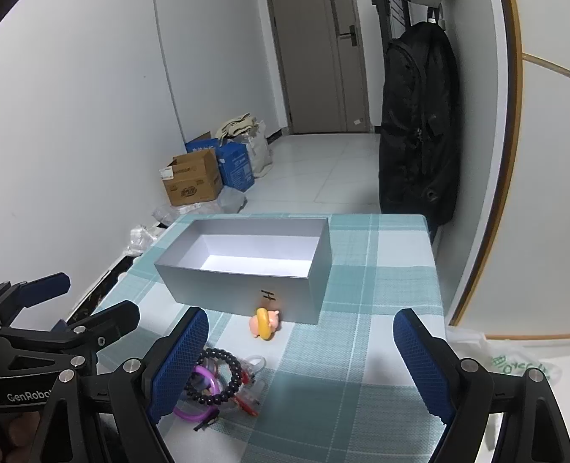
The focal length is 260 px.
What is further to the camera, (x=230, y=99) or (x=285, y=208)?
(x=230, y=99)

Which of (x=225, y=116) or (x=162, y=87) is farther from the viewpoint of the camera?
(x=225, y=116)

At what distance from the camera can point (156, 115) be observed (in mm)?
1161

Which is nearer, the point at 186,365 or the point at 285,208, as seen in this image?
the point at 186,365

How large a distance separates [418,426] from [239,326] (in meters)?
0.193

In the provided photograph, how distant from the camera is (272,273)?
0.312 meters

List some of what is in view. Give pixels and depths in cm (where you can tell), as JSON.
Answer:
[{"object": "open silver box", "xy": [249, 290], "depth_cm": 23.7}, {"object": "black bead bracelet", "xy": [217, 377]}]

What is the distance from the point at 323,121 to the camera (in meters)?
2.409

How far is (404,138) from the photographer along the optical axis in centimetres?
41.2

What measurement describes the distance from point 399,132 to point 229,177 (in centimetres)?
113.7

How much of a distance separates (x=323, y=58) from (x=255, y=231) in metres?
2.377

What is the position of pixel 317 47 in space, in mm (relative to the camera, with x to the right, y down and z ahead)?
(267, -1716, 1979)

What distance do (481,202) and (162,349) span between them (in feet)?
1.323

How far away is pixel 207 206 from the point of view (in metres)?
1.212

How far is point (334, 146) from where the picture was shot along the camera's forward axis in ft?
6.775

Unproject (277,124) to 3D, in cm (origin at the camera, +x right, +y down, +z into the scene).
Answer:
(-8.9, -109.7, 251.6)

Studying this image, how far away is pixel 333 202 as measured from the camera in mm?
1290

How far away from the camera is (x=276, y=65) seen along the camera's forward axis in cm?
218.5
